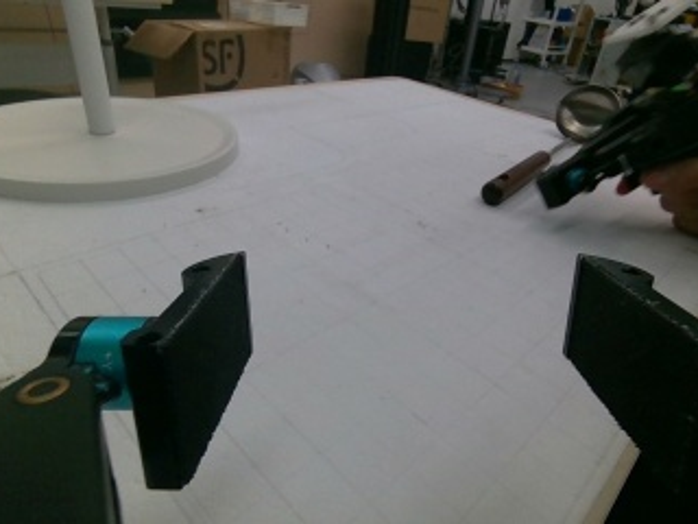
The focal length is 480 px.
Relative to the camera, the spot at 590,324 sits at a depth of 3.9in.
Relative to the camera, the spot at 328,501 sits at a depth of 6.0in.
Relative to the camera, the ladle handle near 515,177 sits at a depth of 15.5in.
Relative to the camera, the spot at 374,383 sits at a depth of 7.8in.
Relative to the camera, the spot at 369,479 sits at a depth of 6.3in.
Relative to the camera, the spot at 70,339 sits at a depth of 3.0in.
